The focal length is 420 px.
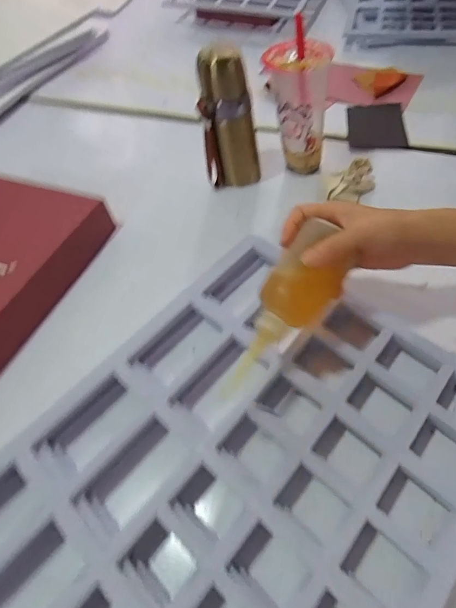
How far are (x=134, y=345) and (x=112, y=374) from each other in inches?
1.33

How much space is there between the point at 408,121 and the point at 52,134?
655 mm

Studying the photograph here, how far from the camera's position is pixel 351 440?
0.40 m

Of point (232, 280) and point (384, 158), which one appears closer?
point (232, 280)

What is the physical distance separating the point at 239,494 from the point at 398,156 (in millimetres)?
522

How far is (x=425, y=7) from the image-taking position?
2.819 ft

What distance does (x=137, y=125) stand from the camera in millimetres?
768

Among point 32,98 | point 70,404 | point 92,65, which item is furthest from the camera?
point 92,65

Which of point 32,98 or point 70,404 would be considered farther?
point 32,98

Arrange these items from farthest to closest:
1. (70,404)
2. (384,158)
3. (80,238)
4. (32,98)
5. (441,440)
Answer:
(32,98), (384,158), (80,238), (70,404), (441,440)

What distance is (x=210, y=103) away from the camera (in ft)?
1.68

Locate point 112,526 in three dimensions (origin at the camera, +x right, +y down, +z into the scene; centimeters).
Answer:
(-8.9, 17.7, 38.7)

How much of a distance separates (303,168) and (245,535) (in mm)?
467

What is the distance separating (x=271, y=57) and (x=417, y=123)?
32.6 centimetres

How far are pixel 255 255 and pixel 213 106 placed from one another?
202mm

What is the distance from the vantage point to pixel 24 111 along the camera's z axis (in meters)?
0.81

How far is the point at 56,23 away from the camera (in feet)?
4.06

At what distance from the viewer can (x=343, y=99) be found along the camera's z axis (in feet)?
2.38

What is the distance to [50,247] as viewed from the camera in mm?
535

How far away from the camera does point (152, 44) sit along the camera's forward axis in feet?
3.32

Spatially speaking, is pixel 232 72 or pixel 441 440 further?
pixel 232 72

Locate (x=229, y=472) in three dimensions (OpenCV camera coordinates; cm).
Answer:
(0.5, 13.6, 37.0)

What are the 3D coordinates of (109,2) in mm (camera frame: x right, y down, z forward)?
(-391, -998, 1319)
